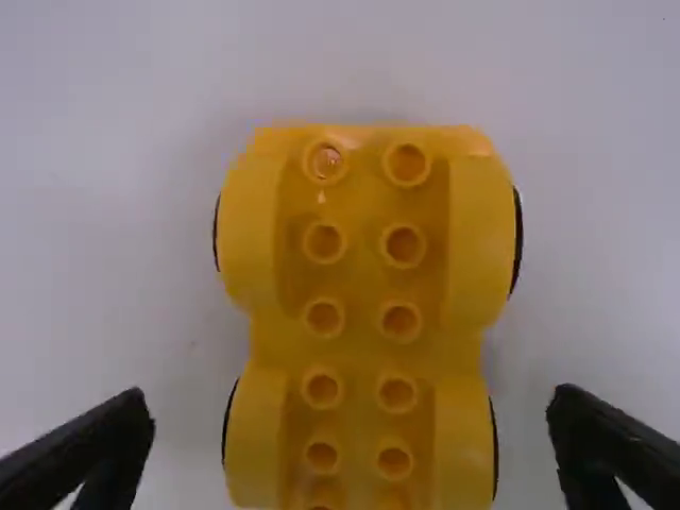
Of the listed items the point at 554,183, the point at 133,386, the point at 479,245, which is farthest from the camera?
the point at 133,386

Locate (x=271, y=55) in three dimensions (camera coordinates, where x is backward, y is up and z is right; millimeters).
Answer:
(-104, 51, -20)

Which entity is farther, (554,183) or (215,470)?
(215,470)

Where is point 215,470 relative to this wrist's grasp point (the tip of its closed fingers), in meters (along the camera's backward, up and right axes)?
(-0.031, -0.030, -0.041)

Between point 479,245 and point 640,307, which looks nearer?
point 479,245

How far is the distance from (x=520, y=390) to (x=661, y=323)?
0.039 meters

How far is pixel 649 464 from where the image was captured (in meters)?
0.064

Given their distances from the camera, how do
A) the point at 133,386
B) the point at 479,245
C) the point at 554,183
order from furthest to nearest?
the point at 133,386, the point at 554,183, the point at 479,245

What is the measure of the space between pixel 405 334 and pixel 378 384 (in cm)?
1.2

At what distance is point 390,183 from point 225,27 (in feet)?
0.204

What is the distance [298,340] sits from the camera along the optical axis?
8.9cm

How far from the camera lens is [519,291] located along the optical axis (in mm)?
108

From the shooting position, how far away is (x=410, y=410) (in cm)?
8.7

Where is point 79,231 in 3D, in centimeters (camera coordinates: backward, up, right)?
(-11.7, 0.8, -7.7)

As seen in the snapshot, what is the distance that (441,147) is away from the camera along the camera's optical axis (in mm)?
80

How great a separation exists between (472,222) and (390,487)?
6.1 cm

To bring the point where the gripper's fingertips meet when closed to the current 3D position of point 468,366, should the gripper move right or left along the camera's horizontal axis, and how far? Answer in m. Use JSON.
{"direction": "right", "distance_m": 0.025}

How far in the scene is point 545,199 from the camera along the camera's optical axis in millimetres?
103

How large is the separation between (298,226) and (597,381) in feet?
0.295

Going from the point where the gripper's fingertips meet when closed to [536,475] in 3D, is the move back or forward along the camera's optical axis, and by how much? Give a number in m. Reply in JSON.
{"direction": "forward", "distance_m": 0.021}

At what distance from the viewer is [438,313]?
0.085 m

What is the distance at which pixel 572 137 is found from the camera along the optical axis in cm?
10.0

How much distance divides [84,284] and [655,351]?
15.8cm

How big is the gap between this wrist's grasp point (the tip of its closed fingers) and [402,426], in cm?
1.2

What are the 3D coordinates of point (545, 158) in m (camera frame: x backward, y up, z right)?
(-0.101, 0.025, 0.048)

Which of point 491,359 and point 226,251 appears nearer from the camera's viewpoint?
point 226,251

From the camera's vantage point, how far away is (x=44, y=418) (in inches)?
5.07
